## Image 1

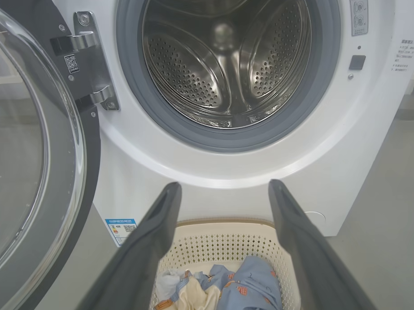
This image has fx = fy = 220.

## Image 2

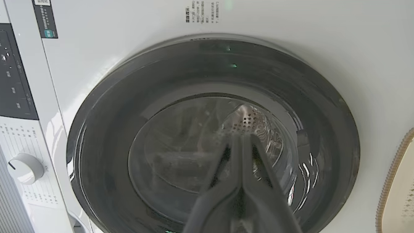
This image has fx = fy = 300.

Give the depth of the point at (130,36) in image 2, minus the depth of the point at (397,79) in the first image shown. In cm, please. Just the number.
11.3
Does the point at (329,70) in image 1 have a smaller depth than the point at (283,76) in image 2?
yes
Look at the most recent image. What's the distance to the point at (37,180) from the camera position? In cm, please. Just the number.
54.5
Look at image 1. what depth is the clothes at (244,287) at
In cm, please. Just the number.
39.9
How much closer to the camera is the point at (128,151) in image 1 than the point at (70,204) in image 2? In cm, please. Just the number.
16.9
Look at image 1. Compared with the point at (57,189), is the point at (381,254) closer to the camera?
no
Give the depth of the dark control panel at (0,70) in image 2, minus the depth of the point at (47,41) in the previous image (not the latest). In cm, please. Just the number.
20.8
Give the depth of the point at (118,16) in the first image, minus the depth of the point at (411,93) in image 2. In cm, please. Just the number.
-17.2
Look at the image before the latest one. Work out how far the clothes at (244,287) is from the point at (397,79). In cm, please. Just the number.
43.4
